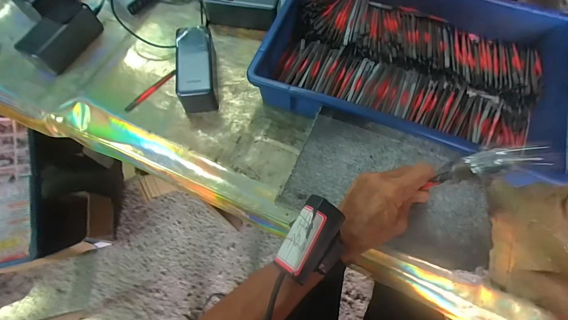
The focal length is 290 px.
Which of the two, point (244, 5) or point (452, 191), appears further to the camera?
point (244, 5)

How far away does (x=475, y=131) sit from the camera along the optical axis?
16.48 inches

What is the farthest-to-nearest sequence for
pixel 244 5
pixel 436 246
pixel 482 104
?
pixel 244 5
pixel 482 104
pixel 436 246

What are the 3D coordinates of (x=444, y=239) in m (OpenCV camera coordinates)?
(0.186, 0.092, 0.332)

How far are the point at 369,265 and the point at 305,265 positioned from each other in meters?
0.212

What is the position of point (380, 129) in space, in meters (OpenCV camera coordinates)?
(0.128, -0.040, 0.384)

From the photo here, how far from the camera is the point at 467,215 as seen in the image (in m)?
0.341

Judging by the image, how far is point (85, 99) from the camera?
1.519 feet

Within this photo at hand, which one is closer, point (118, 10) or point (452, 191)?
point (452, 191)

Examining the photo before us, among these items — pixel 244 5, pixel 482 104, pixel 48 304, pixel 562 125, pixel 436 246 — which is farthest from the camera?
pixel 48 304

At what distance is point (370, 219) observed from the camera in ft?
0.886

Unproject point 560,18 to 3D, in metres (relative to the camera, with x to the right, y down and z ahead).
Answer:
(0.414, -0.212, 0.431)

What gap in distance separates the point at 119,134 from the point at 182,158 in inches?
4.43

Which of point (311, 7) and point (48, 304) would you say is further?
point (48, 304)

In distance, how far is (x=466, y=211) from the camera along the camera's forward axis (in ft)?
1.126

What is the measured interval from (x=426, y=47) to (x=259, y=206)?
0.365m

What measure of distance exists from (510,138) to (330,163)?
28.1 cm

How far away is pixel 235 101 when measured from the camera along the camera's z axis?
46.6 centimetres

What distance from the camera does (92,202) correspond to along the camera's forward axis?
2.626 feet

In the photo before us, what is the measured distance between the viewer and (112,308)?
82.5 cm

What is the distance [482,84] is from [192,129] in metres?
0.464

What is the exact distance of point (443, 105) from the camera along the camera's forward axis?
0.425 metres

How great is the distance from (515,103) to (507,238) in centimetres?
20.8
